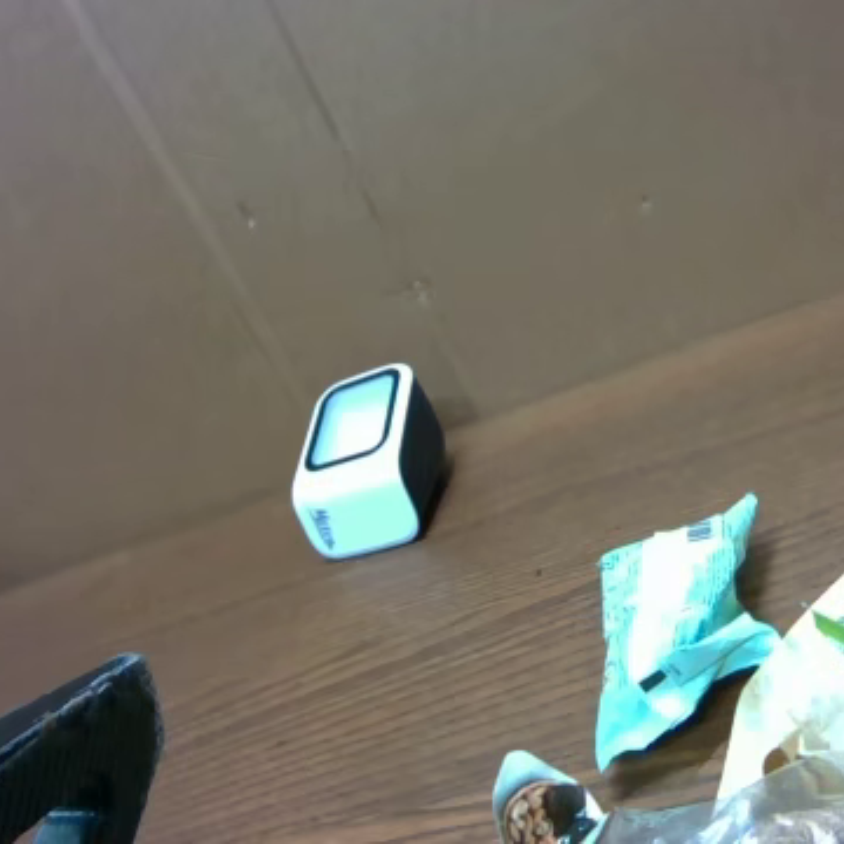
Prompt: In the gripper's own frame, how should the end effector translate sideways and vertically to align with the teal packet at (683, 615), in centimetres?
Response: It's 6.2 cm right and 12.5 cm down in the gripper's frame.

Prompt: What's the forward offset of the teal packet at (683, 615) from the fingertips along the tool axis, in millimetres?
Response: That'd be 171 mm.

